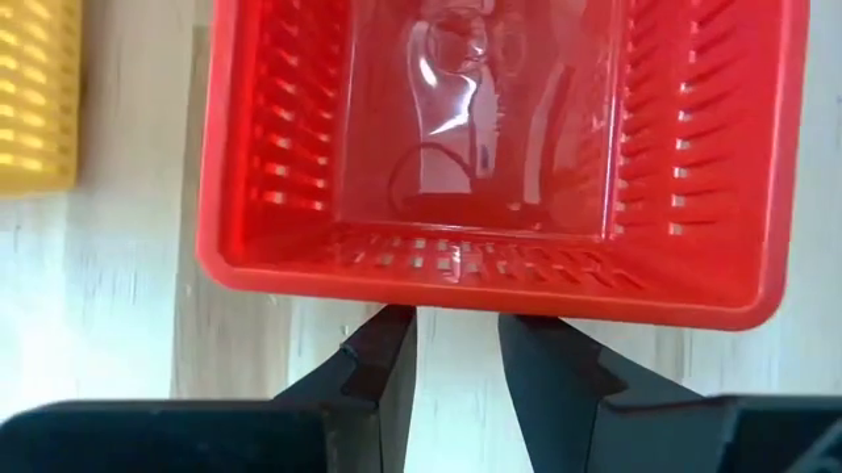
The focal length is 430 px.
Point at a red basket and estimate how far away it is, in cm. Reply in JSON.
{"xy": [504, 155], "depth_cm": 15.2}
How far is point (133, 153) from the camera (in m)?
0.160
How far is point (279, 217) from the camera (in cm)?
11.3
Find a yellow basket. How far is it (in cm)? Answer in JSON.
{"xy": [40, 21], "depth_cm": 14.1}
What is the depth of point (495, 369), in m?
0.155
